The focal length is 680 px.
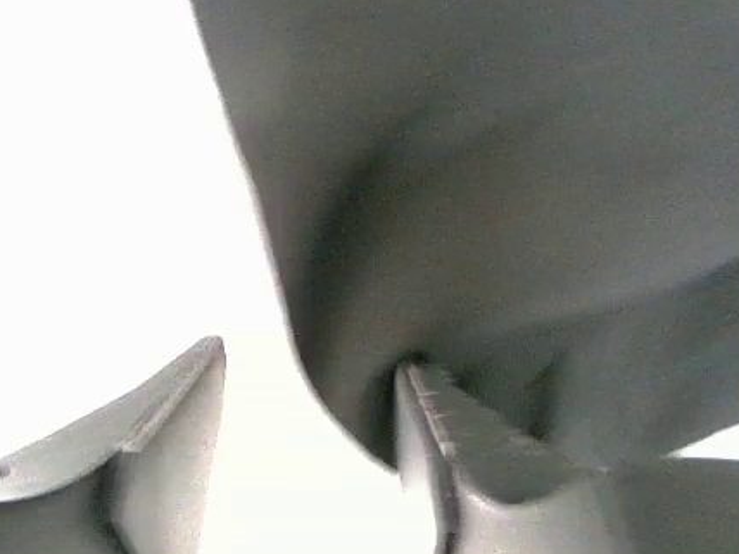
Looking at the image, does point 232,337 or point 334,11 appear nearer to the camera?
point 334,11

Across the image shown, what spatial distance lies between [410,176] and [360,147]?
1.4 cm

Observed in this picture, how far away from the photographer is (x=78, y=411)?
0.862 ft

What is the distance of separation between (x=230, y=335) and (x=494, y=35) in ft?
0.437

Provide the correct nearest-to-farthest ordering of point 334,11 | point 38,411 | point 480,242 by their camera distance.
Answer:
point 334,11 < point 480,242 < point 38,411

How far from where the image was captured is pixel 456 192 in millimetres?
164

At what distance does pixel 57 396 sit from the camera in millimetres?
259

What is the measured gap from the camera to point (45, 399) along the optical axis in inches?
10.23

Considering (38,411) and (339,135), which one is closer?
(339,135)

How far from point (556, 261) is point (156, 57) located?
115mm

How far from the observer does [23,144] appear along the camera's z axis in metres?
0.191

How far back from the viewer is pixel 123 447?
8.8 centimetres

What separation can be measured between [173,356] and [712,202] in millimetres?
176

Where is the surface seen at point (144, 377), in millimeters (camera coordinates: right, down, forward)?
(-84, 37, 247)

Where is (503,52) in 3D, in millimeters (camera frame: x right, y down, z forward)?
(29, -49, 150)

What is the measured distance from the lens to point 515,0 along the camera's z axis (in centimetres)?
14.4

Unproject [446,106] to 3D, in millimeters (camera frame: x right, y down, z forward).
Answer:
(17, -39, 155)

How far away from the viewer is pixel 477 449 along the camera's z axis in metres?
0.086

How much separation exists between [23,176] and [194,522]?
0.125 metres

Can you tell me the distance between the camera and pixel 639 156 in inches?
6.52

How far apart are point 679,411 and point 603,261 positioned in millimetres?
64

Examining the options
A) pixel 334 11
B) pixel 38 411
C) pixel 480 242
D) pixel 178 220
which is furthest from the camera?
pixel 38 411

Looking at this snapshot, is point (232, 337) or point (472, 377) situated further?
point (232, 337)
